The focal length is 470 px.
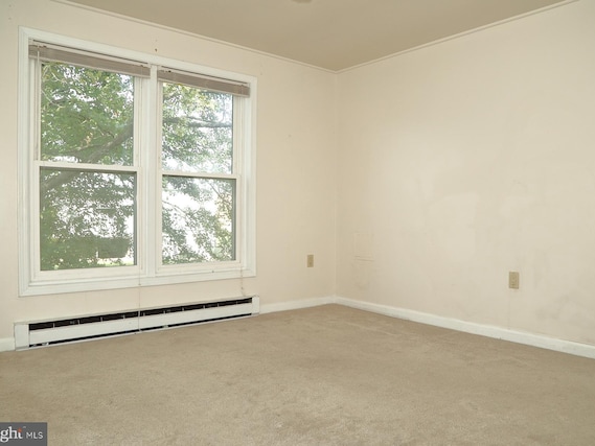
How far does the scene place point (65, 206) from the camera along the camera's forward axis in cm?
342

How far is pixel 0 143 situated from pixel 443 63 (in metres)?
3.36

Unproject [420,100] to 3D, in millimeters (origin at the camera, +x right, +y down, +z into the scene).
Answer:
(1078, -1068, 4067)

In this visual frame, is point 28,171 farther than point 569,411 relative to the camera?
Yes

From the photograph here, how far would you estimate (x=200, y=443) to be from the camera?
6.09 feet

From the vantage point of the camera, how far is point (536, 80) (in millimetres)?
3285

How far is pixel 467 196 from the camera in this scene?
12.1 ft

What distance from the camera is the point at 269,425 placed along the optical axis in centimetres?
201

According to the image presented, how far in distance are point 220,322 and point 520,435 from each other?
260 cm

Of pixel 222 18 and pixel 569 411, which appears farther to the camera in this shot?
pixel 222 18

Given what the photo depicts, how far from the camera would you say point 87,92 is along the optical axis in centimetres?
349

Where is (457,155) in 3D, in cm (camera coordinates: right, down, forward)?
(130, -55, 378)

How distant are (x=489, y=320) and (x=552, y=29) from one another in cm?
214

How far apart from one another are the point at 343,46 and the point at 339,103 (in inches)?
33.2

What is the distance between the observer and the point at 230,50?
13.6 feet

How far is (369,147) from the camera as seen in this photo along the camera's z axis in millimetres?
4542

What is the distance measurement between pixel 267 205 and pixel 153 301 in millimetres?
1335

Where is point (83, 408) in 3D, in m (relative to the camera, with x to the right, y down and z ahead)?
(-0.98, 0.86, 2.18)

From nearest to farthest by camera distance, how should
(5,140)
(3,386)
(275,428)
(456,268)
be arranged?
(275,428) < (3,386) < (5,140) < (456,268)

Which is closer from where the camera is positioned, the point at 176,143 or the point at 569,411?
the point at 569,411

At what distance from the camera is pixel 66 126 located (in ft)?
11.2

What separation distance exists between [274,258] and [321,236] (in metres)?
0.63

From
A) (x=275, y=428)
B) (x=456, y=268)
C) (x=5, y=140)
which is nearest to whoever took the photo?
(x=275, y=428)
